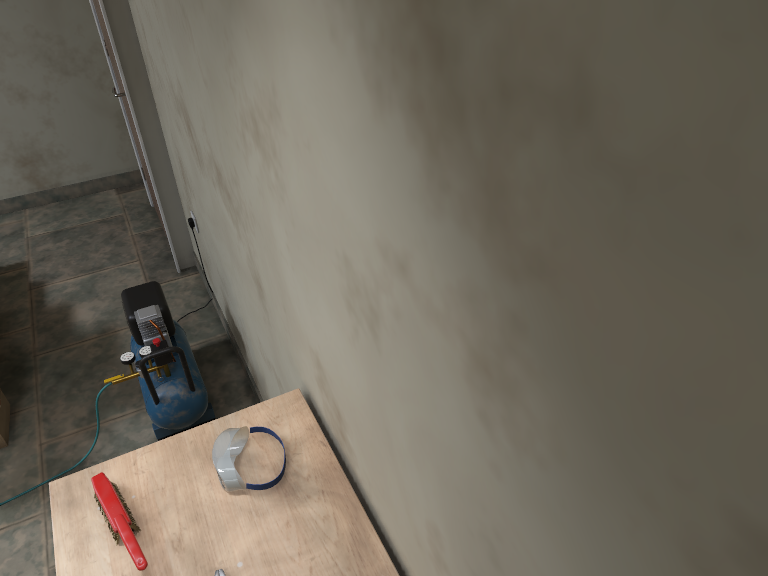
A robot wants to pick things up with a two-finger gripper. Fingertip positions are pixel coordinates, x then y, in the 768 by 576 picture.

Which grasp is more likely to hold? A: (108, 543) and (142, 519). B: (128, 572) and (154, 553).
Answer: A

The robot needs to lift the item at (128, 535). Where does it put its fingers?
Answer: [[109, 533], [135, 517]]

